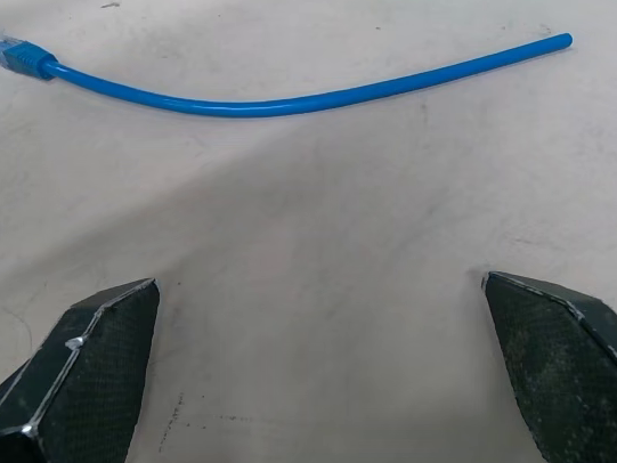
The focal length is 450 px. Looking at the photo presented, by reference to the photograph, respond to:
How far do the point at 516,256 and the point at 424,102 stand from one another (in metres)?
0.060

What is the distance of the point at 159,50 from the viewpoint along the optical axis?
17.1cm

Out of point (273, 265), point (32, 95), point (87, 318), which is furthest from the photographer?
point (32, 95)

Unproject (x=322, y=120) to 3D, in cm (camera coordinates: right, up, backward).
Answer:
(0.4, 3.5, -14.3)

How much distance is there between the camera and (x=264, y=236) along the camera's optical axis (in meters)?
0.116

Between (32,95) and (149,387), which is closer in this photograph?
(149,387)

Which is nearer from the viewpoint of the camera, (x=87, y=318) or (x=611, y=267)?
(x=87, y=318)

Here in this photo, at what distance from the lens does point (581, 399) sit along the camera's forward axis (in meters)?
0.070

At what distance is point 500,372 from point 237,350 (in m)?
0.056

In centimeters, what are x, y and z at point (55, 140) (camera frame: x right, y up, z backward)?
(-8.2, 2.9, -14.0)

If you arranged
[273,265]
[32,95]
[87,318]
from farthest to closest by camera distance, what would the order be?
1. [32,95]
2. [273,265]
3. [87,318]

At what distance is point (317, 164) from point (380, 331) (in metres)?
0.053

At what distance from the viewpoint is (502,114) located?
0.144 m

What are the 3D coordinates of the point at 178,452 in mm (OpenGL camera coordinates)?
(-25, -43, -85)

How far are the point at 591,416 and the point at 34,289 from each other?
0.116 meters

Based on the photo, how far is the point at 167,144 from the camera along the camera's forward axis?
0.451 ft

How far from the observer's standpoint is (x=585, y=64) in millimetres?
160

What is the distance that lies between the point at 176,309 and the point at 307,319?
31mm

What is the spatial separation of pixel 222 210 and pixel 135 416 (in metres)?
0.059

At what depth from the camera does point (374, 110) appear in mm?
146

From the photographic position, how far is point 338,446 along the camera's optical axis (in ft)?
0.284

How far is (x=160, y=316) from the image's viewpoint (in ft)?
0.342

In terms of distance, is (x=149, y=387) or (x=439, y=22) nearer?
(x=149, y=387)
